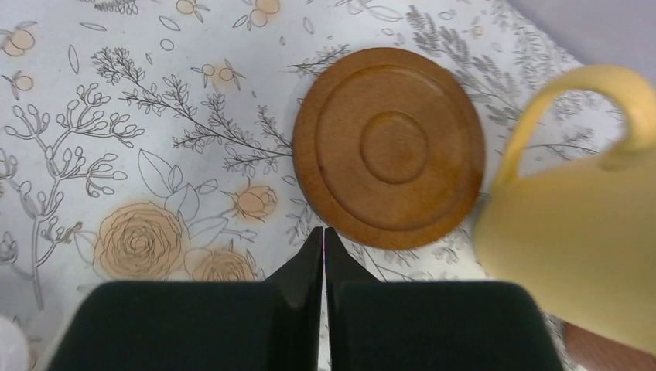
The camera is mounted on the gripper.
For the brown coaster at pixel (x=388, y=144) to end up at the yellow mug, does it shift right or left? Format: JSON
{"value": "right"}
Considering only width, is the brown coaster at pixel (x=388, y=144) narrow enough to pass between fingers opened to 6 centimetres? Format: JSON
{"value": false}
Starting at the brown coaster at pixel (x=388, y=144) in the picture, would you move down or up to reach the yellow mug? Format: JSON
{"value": "down"}
